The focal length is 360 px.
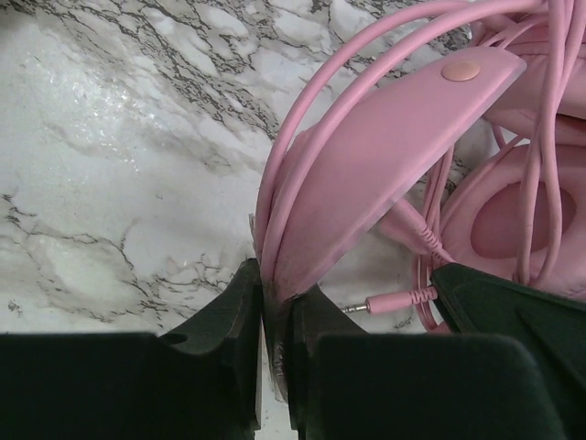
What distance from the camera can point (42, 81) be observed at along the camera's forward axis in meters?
0.16

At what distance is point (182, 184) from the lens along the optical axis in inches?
7.44

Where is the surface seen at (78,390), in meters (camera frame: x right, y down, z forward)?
(-0.019, 0.014, 0.030)

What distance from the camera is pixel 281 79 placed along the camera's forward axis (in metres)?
0.20

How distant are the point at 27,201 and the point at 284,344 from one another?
14.2 cm

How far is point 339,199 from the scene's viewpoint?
0.356ft

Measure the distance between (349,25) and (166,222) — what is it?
150 mm

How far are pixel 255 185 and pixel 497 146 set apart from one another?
0.18 m

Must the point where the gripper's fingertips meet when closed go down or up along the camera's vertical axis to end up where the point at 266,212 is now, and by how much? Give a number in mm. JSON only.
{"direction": "up", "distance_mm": 23}

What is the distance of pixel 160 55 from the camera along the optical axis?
0.570 ft

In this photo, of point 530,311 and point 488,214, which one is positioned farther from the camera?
point 488,214

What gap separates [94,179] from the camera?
0.17 metres

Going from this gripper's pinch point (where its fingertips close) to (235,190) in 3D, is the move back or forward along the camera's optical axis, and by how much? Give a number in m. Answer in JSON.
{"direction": "forward", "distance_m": 0.050}

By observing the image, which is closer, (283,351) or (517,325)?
(283,351)

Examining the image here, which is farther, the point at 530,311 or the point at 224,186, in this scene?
the point at 224,186

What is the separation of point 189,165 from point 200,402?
0.495 ft

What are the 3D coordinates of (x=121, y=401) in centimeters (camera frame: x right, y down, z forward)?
(-1.6, 1.7, 3.3)

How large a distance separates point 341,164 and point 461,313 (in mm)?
96

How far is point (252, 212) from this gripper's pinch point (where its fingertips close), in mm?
64

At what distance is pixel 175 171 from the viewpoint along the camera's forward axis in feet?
0.61

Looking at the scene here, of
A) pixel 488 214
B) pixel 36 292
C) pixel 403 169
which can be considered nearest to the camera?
pixel 403 169

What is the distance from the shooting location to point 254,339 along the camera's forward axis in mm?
101

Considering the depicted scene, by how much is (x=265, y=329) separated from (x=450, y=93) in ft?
0.32

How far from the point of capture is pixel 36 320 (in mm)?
178

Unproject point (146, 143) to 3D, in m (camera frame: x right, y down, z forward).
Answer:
(-0.075, -0.041, 0.179)

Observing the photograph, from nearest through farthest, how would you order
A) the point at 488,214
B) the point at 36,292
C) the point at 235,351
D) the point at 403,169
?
the point at 235,351, the point at 403,169, the point at 36,292, the point at 488,214

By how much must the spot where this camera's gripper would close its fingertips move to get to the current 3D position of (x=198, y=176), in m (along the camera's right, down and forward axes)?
(-0.045, -0.044, 0.042)
